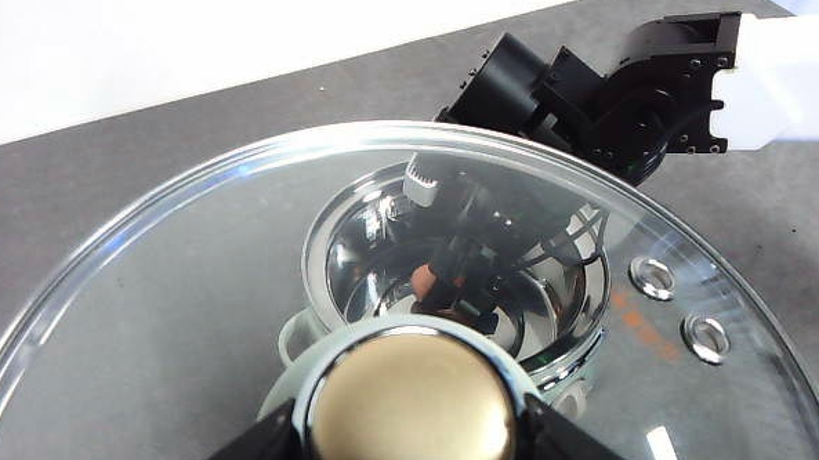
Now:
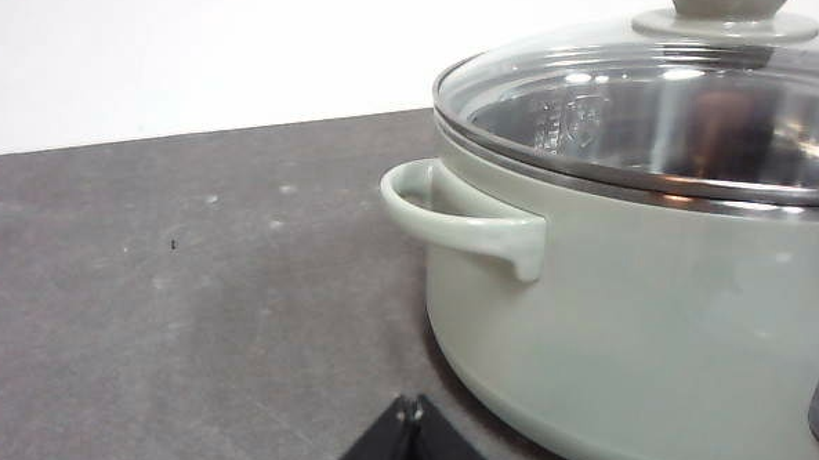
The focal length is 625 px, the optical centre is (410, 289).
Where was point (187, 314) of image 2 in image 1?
[151, 354]
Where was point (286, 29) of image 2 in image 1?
[154, 31]
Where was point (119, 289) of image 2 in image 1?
[93, 335]
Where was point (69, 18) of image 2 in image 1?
out of view
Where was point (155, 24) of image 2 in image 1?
[33, 45]
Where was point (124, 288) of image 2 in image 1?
[97, 333]
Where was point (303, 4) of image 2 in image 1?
[166, 9]
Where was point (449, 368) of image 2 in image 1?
hidden
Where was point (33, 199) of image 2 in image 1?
out of view
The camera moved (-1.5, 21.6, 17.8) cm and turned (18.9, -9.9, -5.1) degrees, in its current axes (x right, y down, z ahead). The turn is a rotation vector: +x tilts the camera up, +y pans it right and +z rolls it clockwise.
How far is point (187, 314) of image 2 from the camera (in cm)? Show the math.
Same point in image 1: (151, 354)
Lens distortion: small
Corrected for the turn = (151, 354) rotated by (-18.9, 9.9, 5.1) degrees = (240, 548)
Parallax in y = 548 - 314 = 234 px
Pixels from centre = 548 - 289 = 259 px
Depth = (focal length * move down - pixels from centre * move ahead) / parallax = (625 * 21.6 - 259 * 17.8) / 234 = (13500 - 4610.2) / 234 = 8889.8 / 234 = 38.0 cm
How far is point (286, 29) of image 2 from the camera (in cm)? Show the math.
Same point in image 1: (154, 31)
Lens distortion: small
Corrected for the turn = (154, 31) rotated by (-18.9, 9.9, 5.1) degrees = (300, 243)
Parallax in y = 243 - 29 = 214 px
Pixels from centre = 243 - 289 = -46 px
Depth = (focal length * move down - pixels from centre * move ahead) / parallax = (625 * 21.6 - (-46) * 17.8) / 214 = (13500 - (-818.8)) / 214 = 14318.8 / 214 = 66.9 cm
